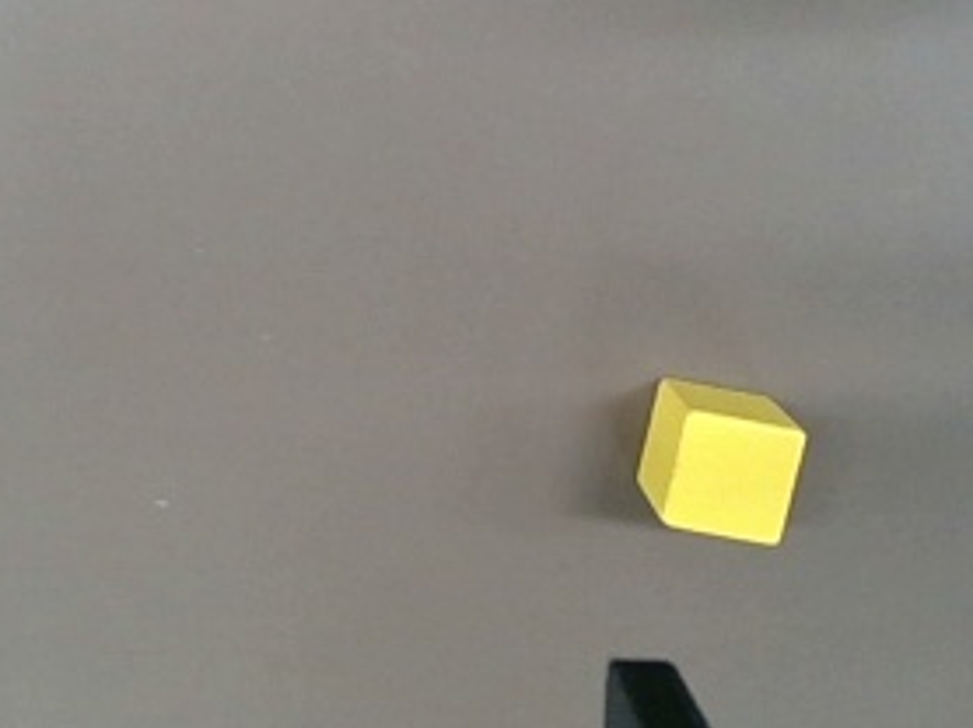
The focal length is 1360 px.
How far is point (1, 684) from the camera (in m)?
0.61
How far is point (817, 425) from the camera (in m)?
0.58
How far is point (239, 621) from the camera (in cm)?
60.1
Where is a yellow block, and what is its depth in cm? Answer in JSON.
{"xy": [715, 474], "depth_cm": 53.7}
